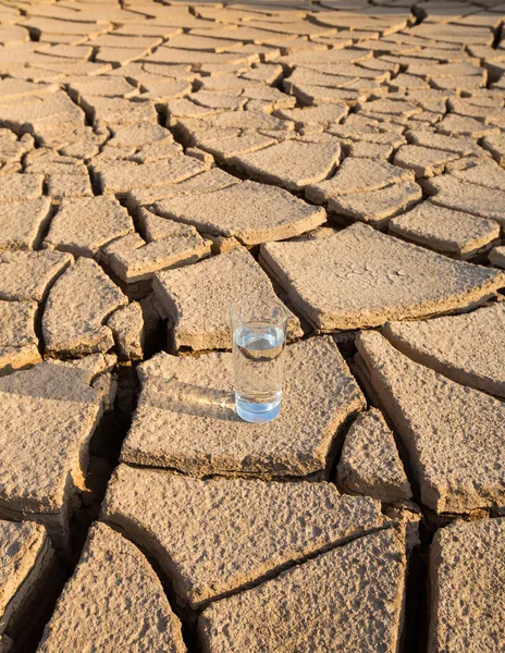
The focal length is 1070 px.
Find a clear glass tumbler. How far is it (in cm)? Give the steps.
Location: (258, 357)
Edges: (258, 299), (258, 421)
Span in pixels = 421 - 299 = 122 px
Physical span ≈ 13.6 cm
Distance from the camera = focal length * physical span / span in pixels = 1070 * 13.6 / 122 = 119.3 cm
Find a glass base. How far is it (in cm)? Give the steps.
Location: (257, 410)
Edges: (236, 409), (280, 411)
Span in pixels = sqrt((280 - 236)^2 + (411 - 409)^2) = 44 px
Physical span ≈ 4.9 cm
Distance from the camera = focal length * physical span / span in pixels = 1070 * 4.9 / 44 = 119.2 cm
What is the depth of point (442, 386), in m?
1.252
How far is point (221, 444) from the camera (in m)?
1.177
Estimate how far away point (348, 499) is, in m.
1.123
